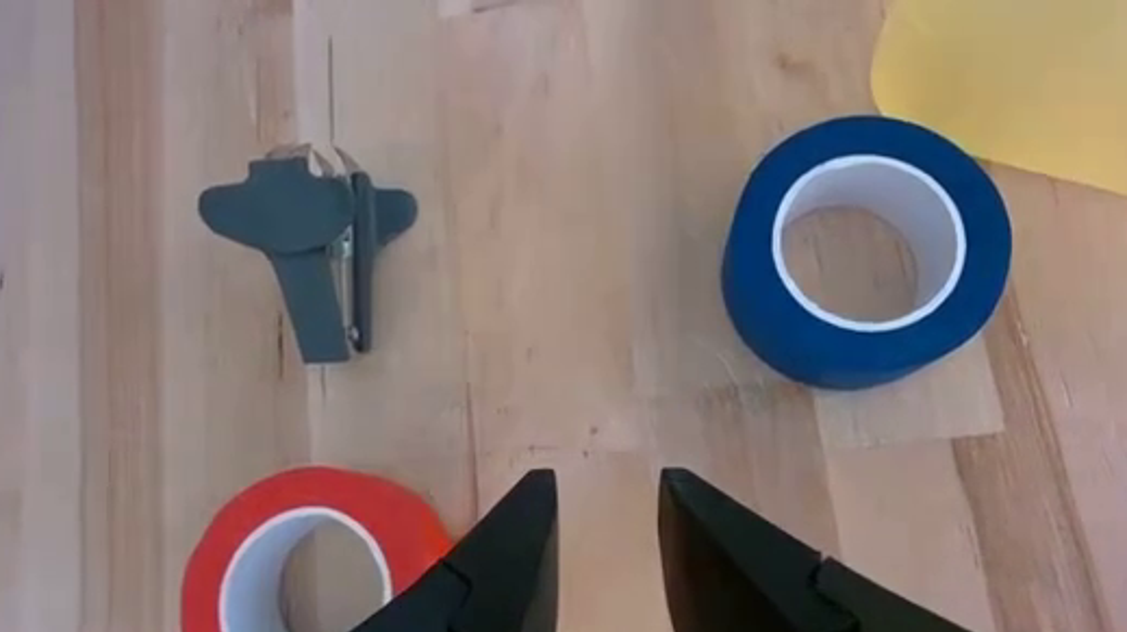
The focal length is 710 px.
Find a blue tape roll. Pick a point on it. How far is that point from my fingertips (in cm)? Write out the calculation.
Where the fingertips would meet: at (626, 507), depth ≈ 10.9 cm
Blue tape roll: at (871, 163), depth ≈ 16.2 cm
Forward = object depth - fingertip depth = 16.2 - 10.9 = 5.3 cm
Right of the fingertips ≈ 6.2 cm
Down from the fingertips ≈ -7.0 cm
Distance = √(forward² + right² + down²) = √(5.3² + 6.2² + (-7.0)²) = 10.7 cm
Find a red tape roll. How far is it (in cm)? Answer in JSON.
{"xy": [307, 498], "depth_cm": 16.6}
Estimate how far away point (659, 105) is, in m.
0.197
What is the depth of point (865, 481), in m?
0.173
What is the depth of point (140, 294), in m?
0.209
